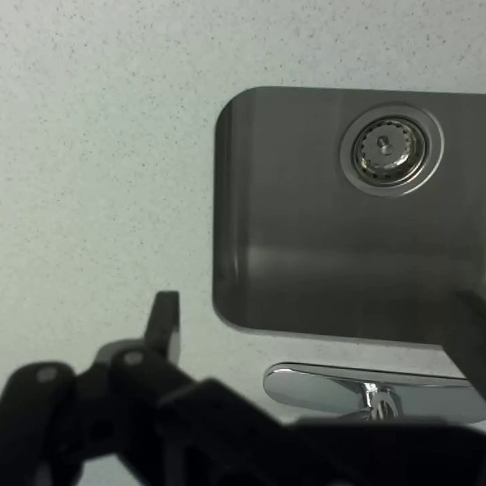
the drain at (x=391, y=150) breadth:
11.7 cm
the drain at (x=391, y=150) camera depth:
58.9 cm
